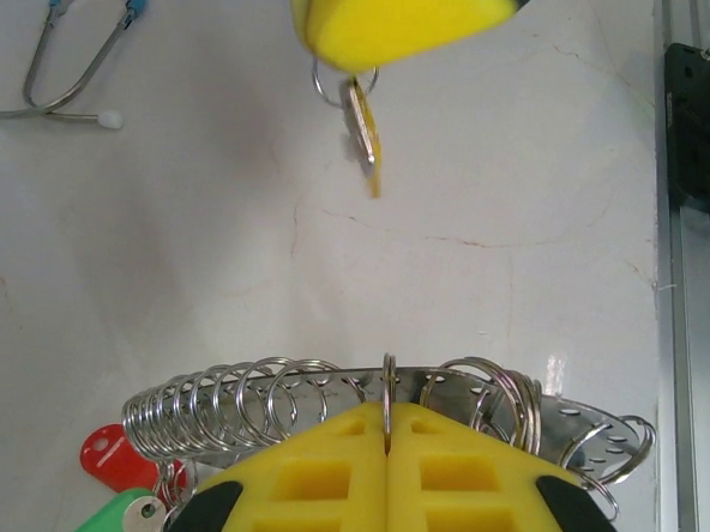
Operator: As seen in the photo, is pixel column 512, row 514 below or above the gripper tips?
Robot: below
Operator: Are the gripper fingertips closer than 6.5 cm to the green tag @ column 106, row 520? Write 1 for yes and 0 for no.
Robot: 0
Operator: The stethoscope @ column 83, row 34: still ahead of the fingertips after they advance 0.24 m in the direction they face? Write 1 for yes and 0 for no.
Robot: 1
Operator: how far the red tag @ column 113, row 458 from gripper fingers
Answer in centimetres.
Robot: 16.6
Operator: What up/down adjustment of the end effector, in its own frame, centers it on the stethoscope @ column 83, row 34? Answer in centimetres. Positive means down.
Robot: -7.0
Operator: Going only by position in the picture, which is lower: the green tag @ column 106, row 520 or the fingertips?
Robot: the green tag @ column 106, row 520
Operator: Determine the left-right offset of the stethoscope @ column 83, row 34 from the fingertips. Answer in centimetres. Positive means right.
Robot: -22.8
